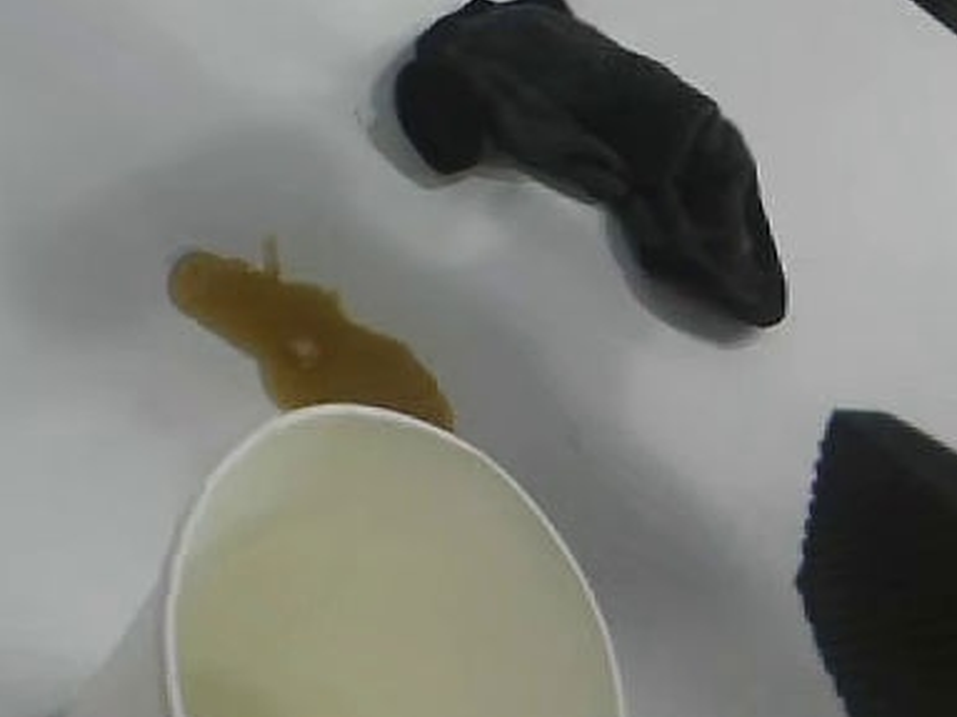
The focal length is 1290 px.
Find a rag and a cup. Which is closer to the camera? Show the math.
Rag: pixel (608, 148), depth ≈ 39.9 cm
Cup: pixel (396, 638), depth ≈ 23.6 cm
Depths: 23.6 < 39.9
Answer: cup
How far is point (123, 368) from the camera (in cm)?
28.5
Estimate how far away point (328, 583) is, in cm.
24.2
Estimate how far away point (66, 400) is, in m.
0.271
